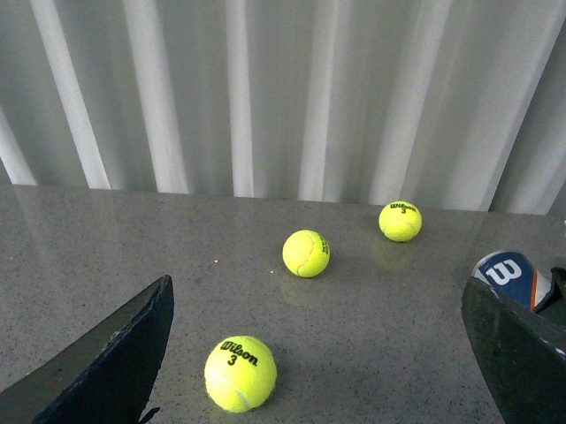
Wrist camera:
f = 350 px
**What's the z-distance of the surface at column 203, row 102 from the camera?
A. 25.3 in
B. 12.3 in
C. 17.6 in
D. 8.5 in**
A. 25.3 in

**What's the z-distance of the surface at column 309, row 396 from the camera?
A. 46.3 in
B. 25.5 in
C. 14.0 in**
C. 14.0 in

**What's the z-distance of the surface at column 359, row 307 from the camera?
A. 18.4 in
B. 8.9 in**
A. 18.4 in

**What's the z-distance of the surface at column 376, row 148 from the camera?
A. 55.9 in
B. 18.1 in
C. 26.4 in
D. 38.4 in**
C. 26.4 in

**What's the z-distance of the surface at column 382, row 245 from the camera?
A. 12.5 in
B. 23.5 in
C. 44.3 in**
B. 23.5 in

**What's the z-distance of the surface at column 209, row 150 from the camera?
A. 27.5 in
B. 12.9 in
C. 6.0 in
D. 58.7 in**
A. 27.5 in

